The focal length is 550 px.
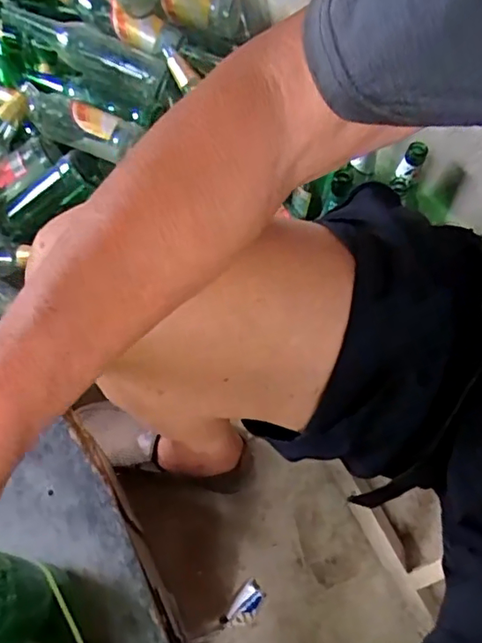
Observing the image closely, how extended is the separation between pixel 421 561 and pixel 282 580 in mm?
195

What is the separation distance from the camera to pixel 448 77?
26.2 cm

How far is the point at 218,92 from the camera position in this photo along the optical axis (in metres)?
0.284

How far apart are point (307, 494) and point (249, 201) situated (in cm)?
58.9

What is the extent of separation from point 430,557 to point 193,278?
25.75 inches

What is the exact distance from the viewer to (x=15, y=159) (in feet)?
2.881

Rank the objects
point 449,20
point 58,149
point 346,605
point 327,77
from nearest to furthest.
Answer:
point 449,20
point 327,77
point 346,605
point 58,149

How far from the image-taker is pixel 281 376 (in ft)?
1.252

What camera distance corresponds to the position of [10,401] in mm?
217

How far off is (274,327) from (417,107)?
15.3 cm

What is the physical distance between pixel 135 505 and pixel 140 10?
75.5 cm

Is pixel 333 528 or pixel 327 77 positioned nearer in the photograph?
pixel 327 77

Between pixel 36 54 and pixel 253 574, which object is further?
pixel 36 54

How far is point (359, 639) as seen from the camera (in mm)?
697

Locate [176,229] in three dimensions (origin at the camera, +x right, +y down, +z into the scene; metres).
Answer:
(-0.031, -0.044, 0.262)

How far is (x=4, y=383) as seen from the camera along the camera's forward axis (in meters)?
0.217

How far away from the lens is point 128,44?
923 mm

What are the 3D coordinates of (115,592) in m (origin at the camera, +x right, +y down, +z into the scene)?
(-0.115, 0.249, 0.502)

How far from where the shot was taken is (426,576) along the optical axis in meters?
0.698

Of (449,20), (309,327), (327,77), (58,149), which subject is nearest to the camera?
(449,20)

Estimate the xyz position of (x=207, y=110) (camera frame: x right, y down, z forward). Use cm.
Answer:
(-1.7, -10.8, 28.0)

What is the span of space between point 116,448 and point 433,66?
607mm

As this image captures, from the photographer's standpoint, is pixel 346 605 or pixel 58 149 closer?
pixel 346 605
